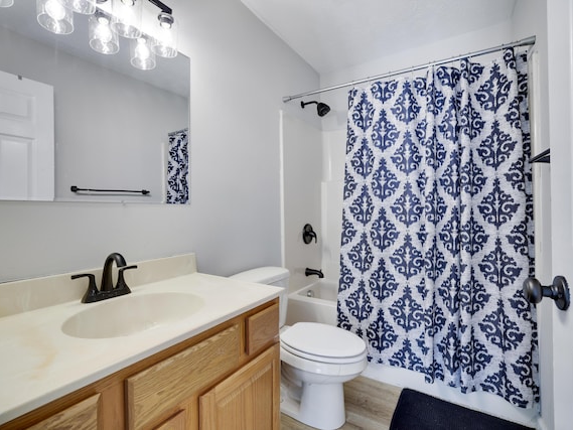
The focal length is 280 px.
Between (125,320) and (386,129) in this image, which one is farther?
(386,129)

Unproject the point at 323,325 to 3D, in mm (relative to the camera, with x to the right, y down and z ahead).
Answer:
(215, 656, 1642)

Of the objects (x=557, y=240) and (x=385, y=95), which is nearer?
(x=557, y=240)

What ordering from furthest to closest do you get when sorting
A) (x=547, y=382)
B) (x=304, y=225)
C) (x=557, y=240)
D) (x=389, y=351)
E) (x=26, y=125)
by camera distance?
(x=304, y=225) → (x=389, y=351) → (x=547, y=382) → (x=26, y=125) → (x=557, y=240)

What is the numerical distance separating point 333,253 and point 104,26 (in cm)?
225

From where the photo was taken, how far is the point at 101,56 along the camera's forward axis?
105cm

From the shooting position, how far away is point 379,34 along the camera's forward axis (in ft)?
6.81

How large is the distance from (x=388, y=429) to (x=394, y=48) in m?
2.62

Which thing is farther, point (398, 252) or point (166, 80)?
point (398, 252)

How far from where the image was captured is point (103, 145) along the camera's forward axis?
105 cm

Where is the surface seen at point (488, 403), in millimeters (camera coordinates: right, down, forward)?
(1147, 1073, 1630)

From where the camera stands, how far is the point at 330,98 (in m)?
2.63

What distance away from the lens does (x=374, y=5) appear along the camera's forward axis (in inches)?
69.2

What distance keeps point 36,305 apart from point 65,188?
15.6 inches

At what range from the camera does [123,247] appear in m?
1.10

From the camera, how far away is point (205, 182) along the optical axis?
146cm

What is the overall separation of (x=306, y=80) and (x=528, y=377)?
250 cm

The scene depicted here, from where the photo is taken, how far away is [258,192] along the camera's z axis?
6.07ft

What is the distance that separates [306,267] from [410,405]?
44.9 inches

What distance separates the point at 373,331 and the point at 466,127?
53.1 inches

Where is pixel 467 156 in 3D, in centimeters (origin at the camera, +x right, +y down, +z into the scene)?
(100, -32, 158)

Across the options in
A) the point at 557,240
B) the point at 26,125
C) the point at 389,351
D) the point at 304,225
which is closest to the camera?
the point at 557,240

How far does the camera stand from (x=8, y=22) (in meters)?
0.82
